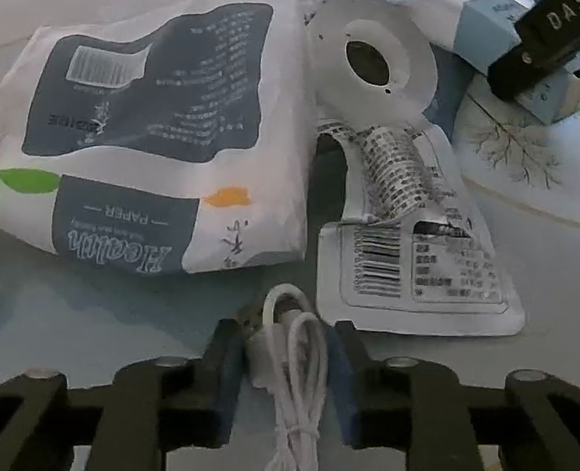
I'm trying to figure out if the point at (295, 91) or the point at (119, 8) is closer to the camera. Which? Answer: The point at (295, 91)
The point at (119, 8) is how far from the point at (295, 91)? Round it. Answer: 7 inches
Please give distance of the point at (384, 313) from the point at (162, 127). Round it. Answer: 4 inches
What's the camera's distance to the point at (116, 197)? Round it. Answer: 7 inches
